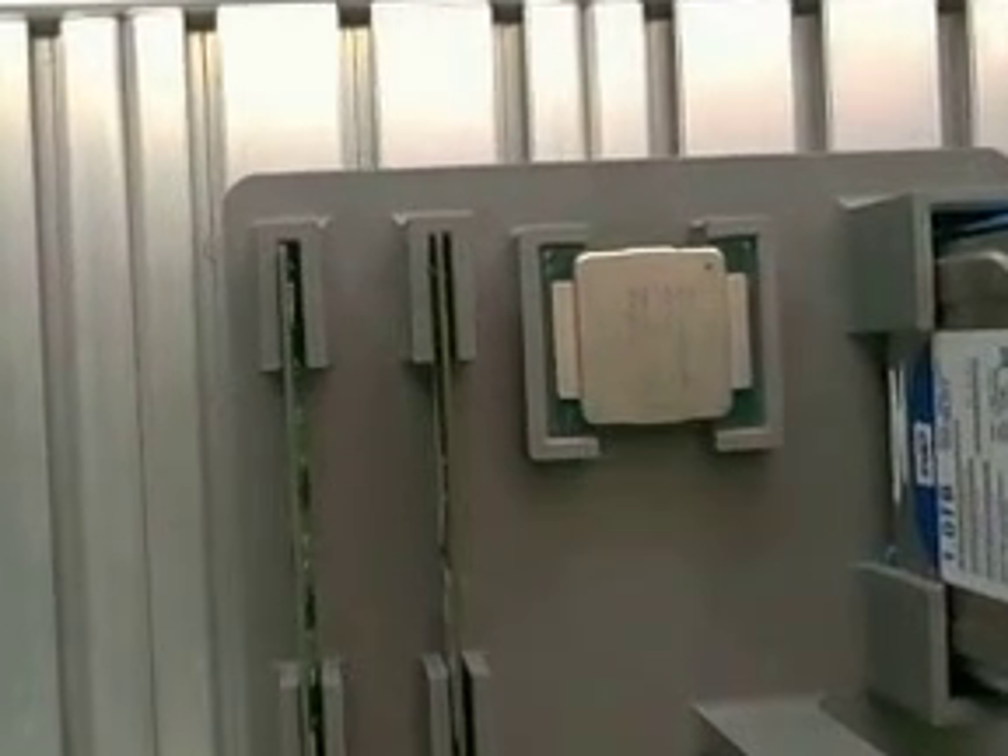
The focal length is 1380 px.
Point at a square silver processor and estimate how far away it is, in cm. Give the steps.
Position in the image: (645, 320)
Edge pixels: (645, 250), (645, 425)
Span in the image = 425 − 250 = 175 px
Real span ≈ 4.3 cm
Distance from the camera = focal length × real span ÷ span in the image = 1380 × 4.3 ÷ 175 = 33.9 cm
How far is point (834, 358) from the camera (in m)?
0.359
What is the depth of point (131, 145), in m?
0.356
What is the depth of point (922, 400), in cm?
33.5
